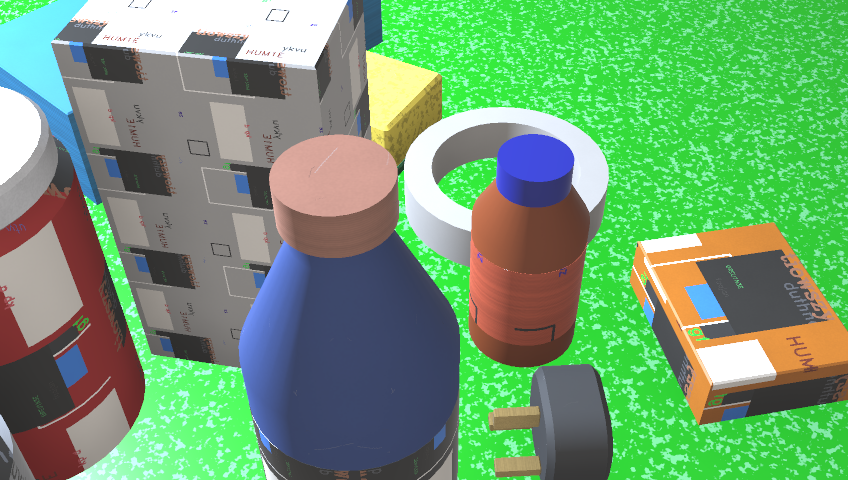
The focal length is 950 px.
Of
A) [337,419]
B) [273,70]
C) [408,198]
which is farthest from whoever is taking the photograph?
[408,198]

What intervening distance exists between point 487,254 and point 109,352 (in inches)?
6.02

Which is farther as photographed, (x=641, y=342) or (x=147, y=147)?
(x=641, y=342)

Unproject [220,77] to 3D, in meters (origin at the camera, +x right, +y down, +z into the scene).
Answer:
(-0.067, -0.054, 0.315)

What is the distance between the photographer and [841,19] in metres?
0.63

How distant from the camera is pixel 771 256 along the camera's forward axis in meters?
0.43

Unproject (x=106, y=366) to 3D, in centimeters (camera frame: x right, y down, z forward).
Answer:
(-12.2, 4.9, 36.7)

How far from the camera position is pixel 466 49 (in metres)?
0.61

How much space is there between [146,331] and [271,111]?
14.7 centimetres

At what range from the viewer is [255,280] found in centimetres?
38.2

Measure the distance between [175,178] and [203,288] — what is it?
5.9 centimetres

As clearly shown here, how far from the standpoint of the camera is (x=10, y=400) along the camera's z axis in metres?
0.34

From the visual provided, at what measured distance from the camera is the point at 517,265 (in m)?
0.38

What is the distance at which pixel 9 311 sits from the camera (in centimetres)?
31.6

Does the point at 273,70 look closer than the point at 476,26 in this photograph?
Yes

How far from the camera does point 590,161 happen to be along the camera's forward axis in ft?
1.61

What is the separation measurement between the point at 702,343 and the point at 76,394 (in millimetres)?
249
